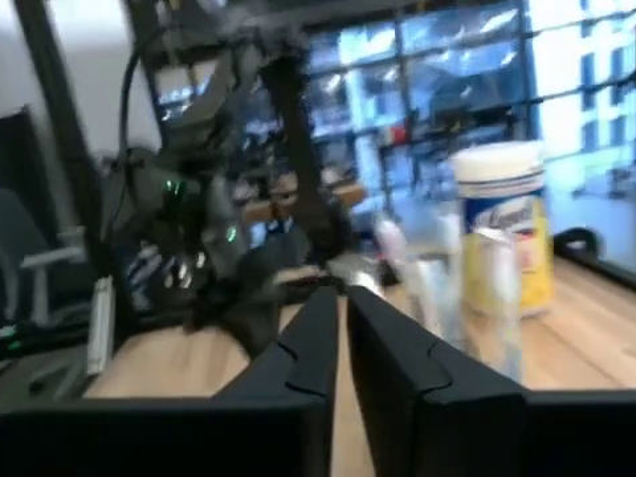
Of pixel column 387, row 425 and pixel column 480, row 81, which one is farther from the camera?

pixel column 480, row 81

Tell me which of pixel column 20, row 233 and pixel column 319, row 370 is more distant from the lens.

pixel column 20, row 233

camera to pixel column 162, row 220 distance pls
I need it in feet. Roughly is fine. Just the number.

1

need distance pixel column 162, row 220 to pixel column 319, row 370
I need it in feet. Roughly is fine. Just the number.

1

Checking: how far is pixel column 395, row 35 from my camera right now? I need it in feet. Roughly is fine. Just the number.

14

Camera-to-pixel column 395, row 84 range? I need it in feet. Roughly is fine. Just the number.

15

